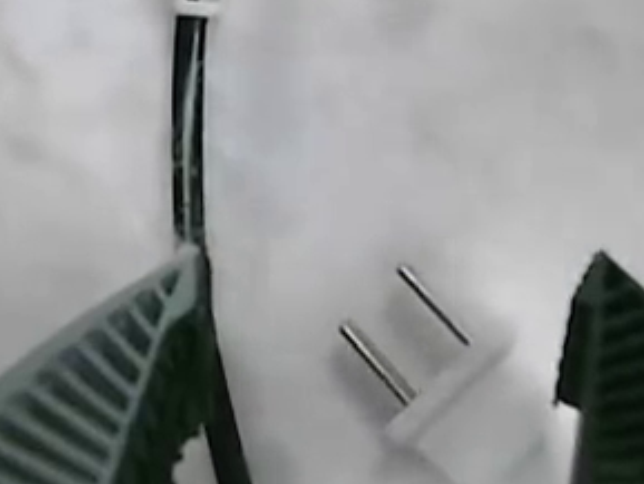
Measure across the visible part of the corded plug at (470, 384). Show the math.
Real size ≈ 2.2 cm
Edges: (421, 456), (504, 337)
Apparent size = √((504 - 421)² + (456 - 337)²) = 145 px
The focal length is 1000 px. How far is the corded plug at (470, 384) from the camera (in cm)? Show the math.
Depth = focal length × real size / apparent size = 1000 × 2.2 / 145 = 15.2 cm
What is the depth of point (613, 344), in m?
0.11
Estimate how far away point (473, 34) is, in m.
0.15
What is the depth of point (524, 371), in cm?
14.7
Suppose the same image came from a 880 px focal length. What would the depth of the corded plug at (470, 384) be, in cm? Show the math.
Depth = focal length × real size / apparent size = 880 × 2.2 / 145 = 13.4 cm
